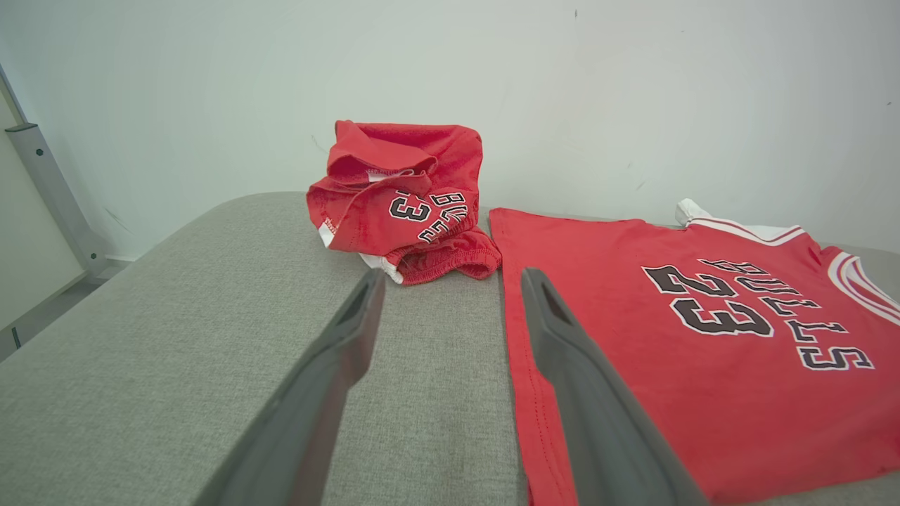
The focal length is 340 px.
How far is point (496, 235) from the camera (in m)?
0.350
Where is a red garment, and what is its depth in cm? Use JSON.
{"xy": [391, 202], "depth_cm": 25.8}
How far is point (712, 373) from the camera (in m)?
0.219
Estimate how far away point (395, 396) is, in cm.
19.8
